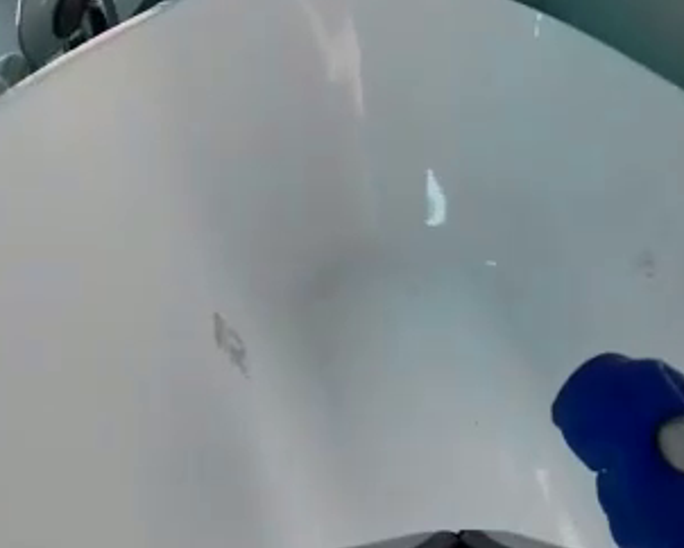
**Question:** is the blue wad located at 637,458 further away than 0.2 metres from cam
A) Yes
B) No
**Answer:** B

